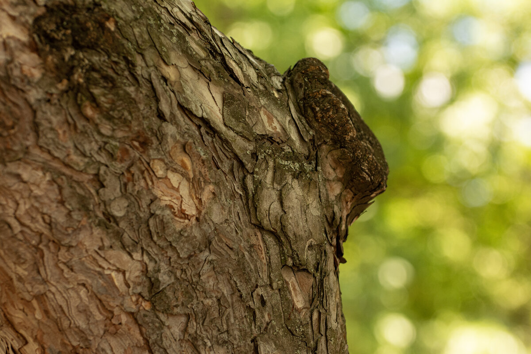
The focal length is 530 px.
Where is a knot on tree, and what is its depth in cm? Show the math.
Location: (338, 144)
Endpoints: (306, 58), (341, 258)
Apparent size = √((341 − 306)² + (258 − 58)²) = 203 px
Physical size ≈ 14.5 cm
Depth = focal length × physical size ÷ apparent size = 530 × 14.5 ÷ 203 = 37.9 cm
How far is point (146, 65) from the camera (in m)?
0.31
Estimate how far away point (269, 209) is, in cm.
33.7
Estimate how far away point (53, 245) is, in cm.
30.1
